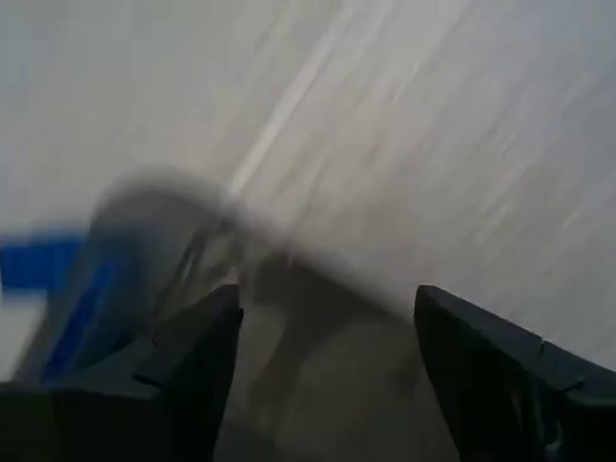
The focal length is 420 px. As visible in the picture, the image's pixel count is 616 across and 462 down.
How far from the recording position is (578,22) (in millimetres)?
208

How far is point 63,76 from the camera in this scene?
0.212 metres

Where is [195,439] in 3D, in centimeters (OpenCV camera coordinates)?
(-2.0, 3.8, 7.3)

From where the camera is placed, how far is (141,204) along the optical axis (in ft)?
0.693

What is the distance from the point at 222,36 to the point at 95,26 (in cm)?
6.9

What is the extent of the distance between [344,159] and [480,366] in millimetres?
146

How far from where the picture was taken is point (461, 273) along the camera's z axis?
209mm

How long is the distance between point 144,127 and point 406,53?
0.452 ft

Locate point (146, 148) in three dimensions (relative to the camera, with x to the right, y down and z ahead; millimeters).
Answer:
(-84, -43, 211)

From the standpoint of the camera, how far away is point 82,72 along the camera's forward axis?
0.694ft

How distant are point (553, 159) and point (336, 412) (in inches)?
6.43

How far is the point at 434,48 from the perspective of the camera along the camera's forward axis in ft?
0.685

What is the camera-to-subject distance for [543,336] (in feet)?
0.685

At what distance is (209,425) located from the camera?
3.18 inches

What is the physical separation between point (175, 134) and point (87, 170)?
0.051 metres

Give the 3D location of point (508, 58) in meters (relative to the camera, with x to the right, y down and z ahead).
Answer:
(0.097, -0.084, 0.208)

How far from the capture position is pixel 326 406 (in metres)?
0.210

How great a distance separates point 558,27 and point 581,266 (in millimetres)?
115
